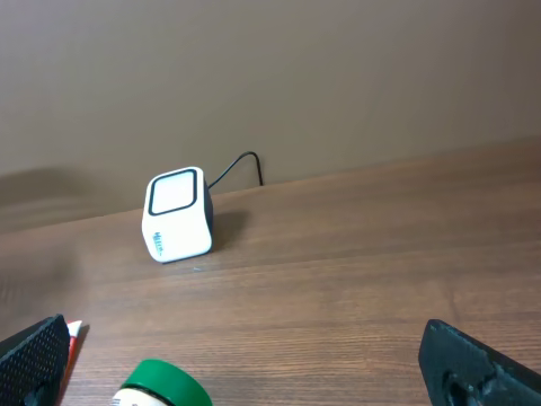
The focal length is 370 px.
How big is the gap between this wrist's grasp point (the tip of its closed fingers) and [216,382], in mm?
244

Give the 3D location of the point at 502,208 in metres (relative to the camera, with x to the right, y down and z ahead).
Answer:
(0.259, 0.006, 0.428)

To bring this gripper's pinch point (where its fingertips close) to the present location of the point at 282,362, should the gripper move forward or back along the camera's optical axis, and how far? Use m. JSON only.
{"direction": "forward", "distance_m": 0.213}

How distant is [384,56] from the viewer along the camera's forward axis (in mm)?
528

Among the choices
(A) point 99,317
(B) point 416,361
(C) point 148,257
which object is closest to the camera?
(B) point 416,361

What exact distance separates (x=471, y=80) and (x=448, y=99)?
1.47 inches

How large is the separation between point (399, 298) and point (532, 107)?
1.301ft

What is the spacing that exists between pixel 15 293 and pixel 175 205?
0.29 meters

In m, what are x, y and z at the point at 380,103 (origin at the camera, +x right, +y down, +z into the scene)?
(0.164, -0.150, 0.561)

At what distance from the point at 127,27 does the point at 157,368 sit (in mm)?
498

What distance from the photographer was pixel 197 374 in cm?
31.6

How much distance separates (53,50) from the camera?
22.14 inches

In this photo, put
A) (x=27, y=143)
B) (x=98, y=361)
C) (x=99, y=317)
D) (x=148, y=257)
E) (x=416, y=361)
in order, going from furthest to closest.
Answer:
(x=27, y=143) → (x=148, y=257) → (x=99, y=317) → (x=98, y=361) → (x=416, y=361)

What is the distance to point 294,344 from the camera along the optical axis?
32.2 cm

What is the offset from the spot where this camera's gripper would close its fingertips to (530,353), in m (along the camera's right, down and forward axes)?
(0.189, 0.072, 0.175)

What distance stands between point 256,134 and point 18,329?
1.422 ft

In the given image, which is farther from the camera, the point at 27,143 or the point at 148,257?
the point at 27,143

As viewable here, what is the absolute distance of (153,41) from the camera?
54.3 cm

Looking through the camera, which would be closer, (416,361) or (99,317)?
(416,361)

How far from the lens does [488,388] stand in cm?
7.2

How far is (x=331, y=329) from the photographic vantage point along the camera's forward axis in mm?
327

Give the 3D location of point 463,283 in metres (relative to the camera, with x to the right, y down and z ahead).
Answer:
(0.174, 0.073, 0.342)

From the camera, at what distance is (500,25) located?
49.8 centimetres

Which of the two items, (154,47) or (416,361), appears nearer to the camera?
(416,361)

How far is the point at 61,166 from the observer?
2.190 feet

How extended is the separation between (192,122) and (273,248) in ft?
0.89

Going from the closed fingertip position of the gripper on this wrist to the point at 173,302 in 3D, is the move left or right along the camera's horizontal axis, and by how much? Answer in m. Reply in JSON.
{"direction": "left", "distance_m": 0.105}
